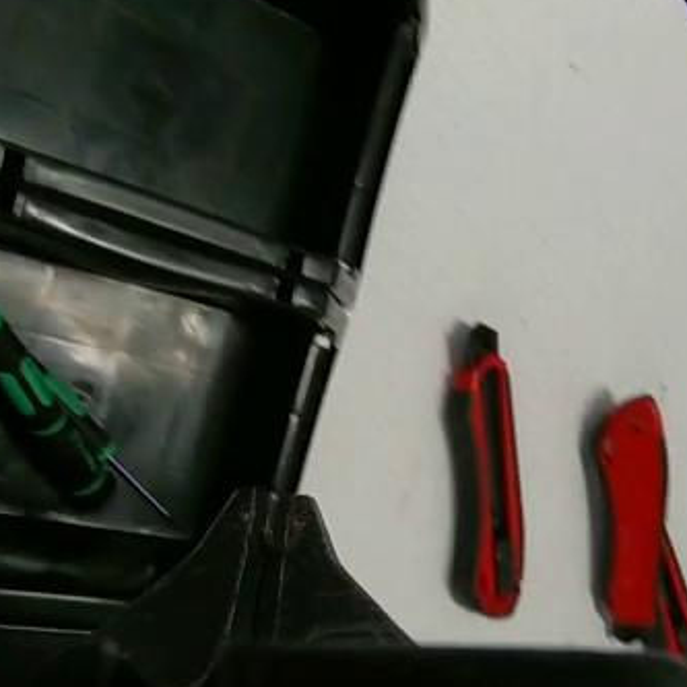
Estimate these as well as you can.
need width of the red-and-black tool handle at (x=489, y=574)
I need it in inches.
Best guess: 1.2 inches.

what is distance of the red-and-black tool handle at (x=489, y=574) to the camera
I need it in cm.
Around 41.8 centimetres.

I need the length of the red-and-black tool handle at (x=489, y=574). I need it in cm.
It's about 15.1 centimetres long.

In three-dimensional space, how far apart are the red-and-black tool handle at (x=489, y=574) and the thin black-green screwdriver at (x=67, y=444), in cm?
It's about 23.3 centimetres.

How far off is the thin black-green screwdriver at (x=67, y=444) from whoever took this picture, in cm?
Close to 28.6 centimetres.

